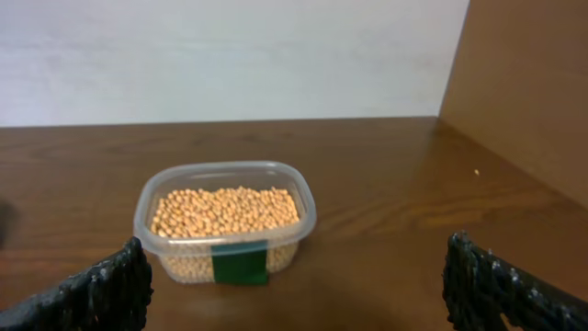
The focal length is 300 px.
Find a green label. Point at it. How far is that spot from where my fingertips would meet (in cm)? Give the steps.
Where the fingertips would meet: at (290, 273), depth ≈ 9.5 cm
Green label: at (240, 268), depth ≈ 25.9 cm
Forward = object depth − fingertip depth = 25.9 − 9.5 = 16.4 cm
Right of the fingertips ≈ -4.4 cm
Down from the fingertips ≈ 5.6 cm
Distance = √(forward² + right² + down²) = √(16.4² + (-4.4)² + 5.6²) = 17.9 cm
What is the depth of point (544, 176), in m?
0.479
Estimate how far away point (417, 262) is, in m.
0.315
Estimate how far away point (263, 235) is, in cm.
24.1
